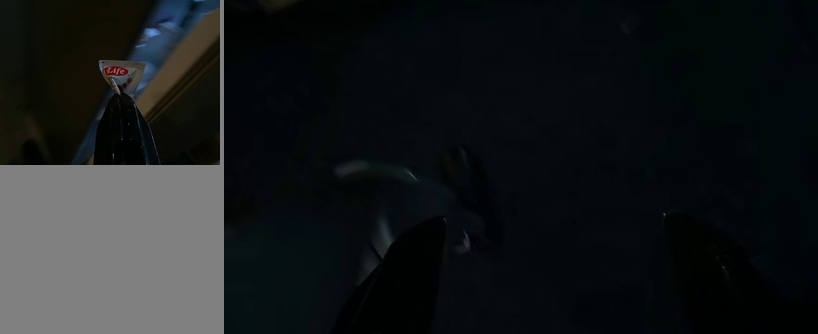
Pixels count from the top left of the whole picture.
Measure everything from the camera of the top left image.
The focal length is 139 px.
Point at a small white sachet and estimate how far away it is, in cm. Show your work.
Position in the image: (120, 75)
Edges: (101, 71), (140, 81)
Size in the image = √((140 - 101)² + (81 - 71)²) = 40 px
True size ≈ 3.4 cm
Depth = focal length · true size / size in the image = 139 · 3.4 / 40 = 11.8 cm
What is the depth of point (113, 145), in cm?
6.6
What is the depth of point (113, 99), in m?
0.091
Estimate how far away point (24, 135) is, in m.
0.900
